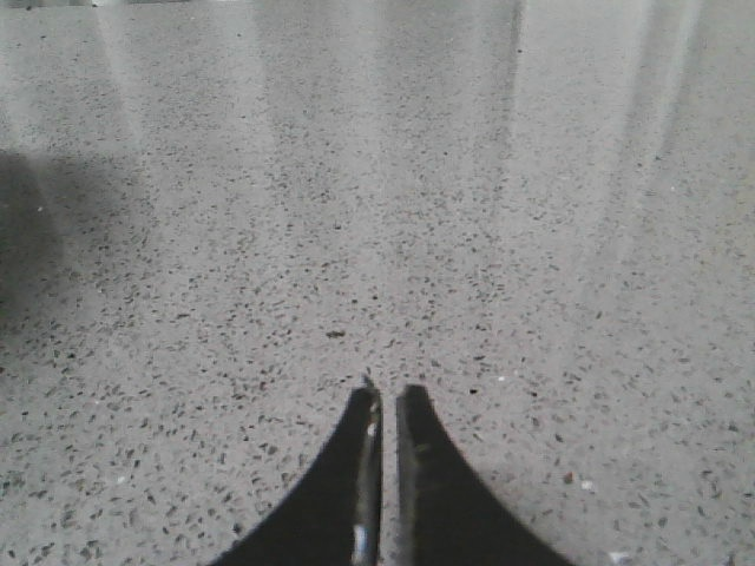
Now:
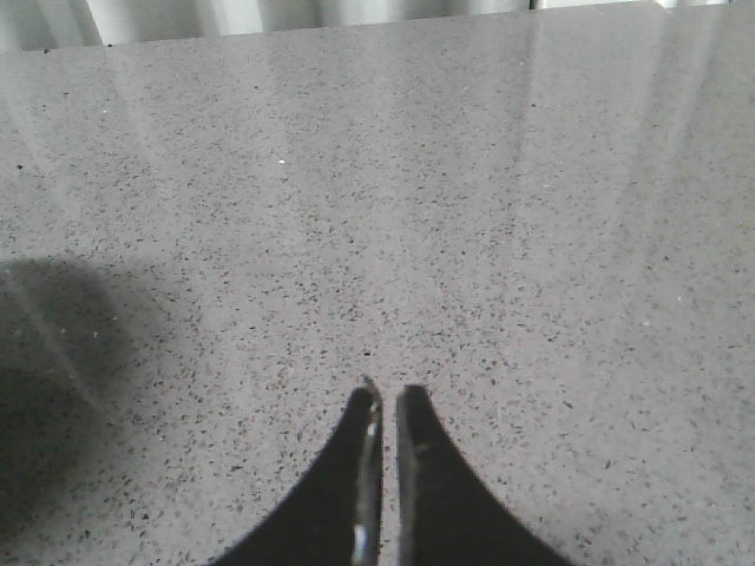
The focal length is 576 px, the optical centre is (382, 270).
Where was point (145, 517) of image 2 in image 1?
[71, 355]
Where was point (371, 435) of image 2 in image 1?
on the gripper
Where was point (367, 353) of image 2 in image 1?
[338, 226]
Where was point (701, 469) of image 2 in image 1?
[703, 319]
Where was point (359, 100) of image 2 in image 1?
[343, 45]
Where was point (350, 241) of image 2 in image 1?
[326, 143]
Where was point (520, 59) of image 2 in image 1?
[507, 21]
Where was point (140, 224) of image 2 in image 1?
[104, 128]
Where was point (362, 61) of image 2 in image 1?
[349, 20]
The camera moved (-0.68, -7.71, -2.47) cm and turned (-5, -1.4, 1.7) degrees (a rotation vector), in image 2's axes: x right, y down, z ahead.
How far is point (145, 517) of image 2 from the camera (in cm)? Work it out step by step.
Match in image 1: (71, 355)
Lens distortion: small
Without the rotation = (71, 355) rotated by (5, 1.4, -1.7) degrees = (94, 312)
Disparity in y = 312 - 517 = -205 px
Pixels from centre = 312 - 270 = 42 px
Depth = (focal length * move down - pixels from centre * move ahead) / disparity = (576 * (-7.71) - 42 * (-2.47)) / (-205) = (-4440.96 - (-103.74)) / (-205) = -4337.22 / (-205) = 21.2 cm
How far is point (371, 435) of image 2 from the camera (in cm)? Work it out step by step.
Match in image 1: it moves with the camera, so can't triangulate
Estimated depth: about 9.2 cm
